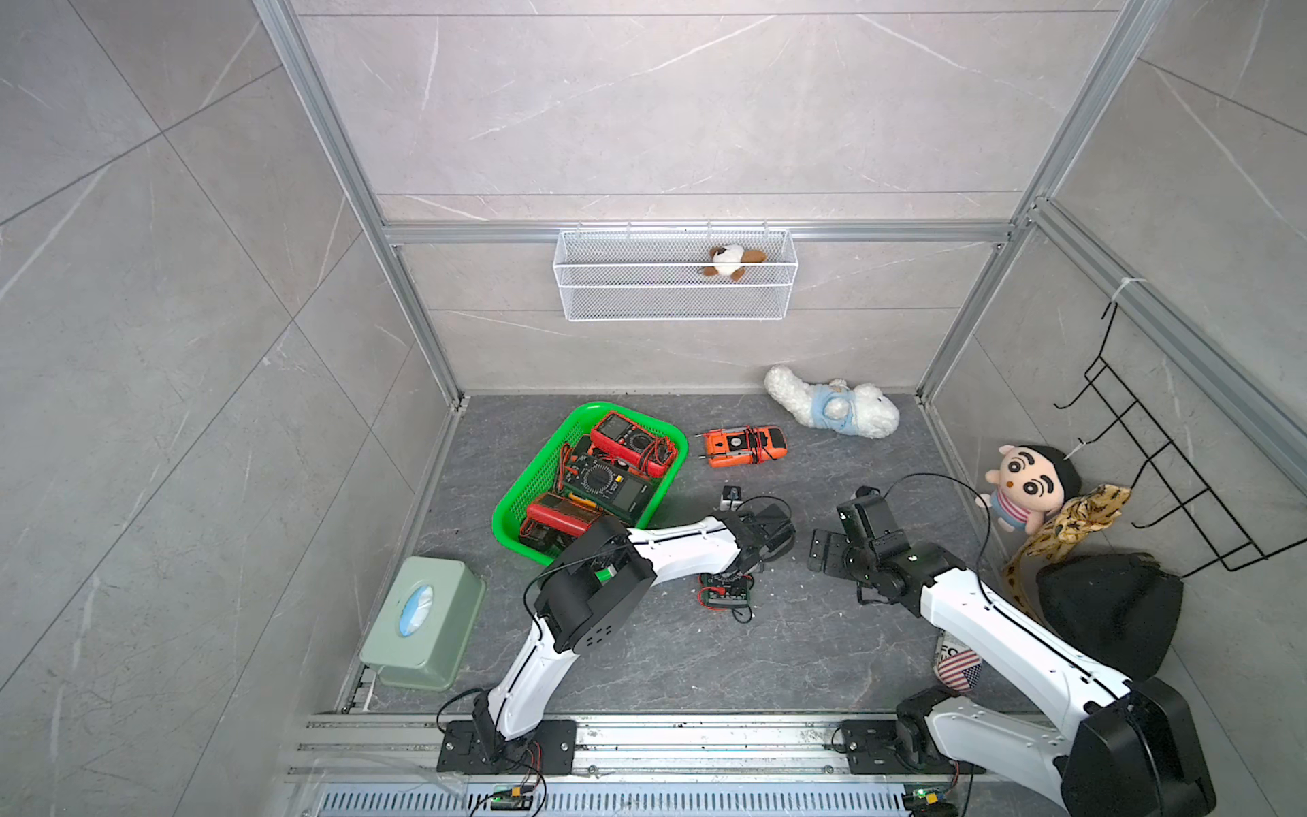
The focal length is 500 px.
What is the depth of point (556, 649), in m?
0.547
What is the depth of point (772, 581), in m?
0.924
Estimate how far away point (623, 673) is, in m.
0.823
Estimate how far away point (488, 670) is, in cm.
82.6
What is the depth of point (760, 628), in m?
0.870
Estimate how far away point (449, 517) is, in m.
1.015
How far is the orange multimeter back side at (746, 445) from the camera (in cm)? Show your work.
Edges: (705, 450), (788, 440)
Real size ≈ 18.4 cm
Apparent size = sqrt((788 - 705)^2 + (450 - 440)^2) = 84 px
Depth = focal length * real size / apparent size = 500 * 18.4 / 84 = 109.5 cm
